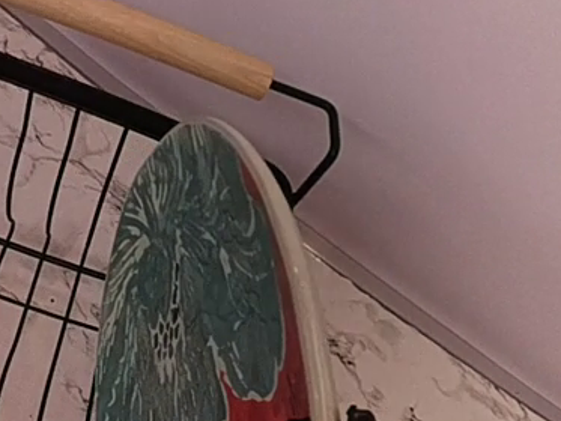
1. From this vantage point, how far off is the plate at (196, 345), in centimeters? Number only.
18
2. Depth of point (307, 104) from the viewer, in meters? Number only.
0.40
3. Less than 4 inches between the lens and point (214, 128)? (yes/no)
no
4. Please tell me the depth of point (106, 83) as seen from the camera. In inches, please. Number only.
18
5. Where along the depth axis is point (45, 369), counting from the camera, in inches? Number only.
12
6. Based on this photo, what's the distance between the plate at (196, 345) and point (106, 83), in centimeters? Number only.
35
